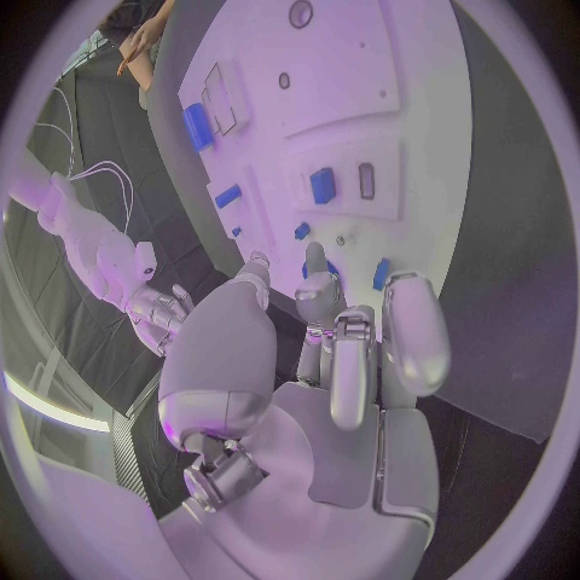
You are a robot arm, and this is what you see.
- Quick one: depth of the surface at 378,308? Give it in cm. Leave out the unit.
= 19.3
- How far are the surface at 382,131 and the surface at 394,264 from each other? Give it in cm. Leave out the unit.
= 9.9
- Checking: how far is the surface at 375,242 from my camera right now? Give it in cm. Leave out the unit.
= 14.8
